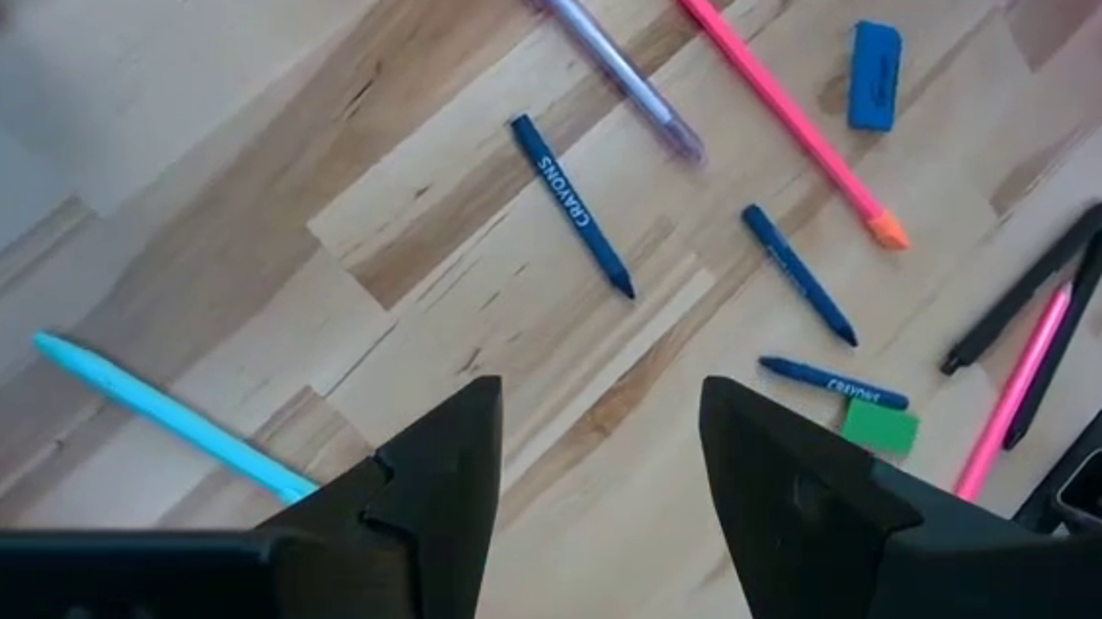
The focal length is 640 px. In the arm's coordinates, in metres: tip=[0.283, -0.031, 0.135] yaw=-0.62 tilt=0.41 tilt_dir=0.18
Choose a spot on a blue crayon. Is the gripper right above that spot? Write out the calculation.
Blue crayon: at (782, 368)
Where the gripper would land: (470, 326)
Gap right in the picture ≈ 0.146 m
Gap up in the picture ≈ -0.024 m
Picture right, in the arm's axes = (cos(yaw), sin(yaw)) = (cos(-0.62), sin(-0.62)) = (0.814, -0.581)
Picture up, in the arm's axes = (-sin(yaw), cos(yaw)) = (0.581, 0.814)
Move = gap right × picture right + gap up × picture up = 0.146 × (0.814, -0.581) + (-0.024) × (0.581, 0.814) = (0.105, -0.104) m
New position = tip + move = (0.283, -0.031) + (0.105, -0.104) = (0.388, -0.135) m
Distance to move = √(0.105² + (-0.104)²) = 0.148 m
Lined up (within 0.02 m)? 0.148 ≥ 0.02, so no
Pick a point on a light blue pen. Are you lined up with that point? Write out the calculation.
Light blue pen: at (79, 360)
Where the gripper would land: (470, 326)
Gap right in the picture ≈ -0.136 m
Gap up in the picture ≈ -0.006 m
Picture right, in the arm's axes = (cos(yaw), sin(yaw)) = (cos(-0.62), sin(-0.62)) = (0.814, -0.581)
Picture up, in the arm's axes = (-sin(yaw), cos(yaw)) = (0.581, 0.814)
Move = gap right × picture right + gap up × picture up = -0.136 × (0.814, -0.581) + (-0.006) × (0.581, 0.814) = (-0.114, 0.074) m
New position = tip + move = (0.283, -0.031) + (-0.114, 0.074) = (0.169, 0.043) m
Distance to move = √((-0.114)² + 0.074²) = 0.136 m
Lined up (within 0.02 m)? 0.136 ≥ 0.02, so no
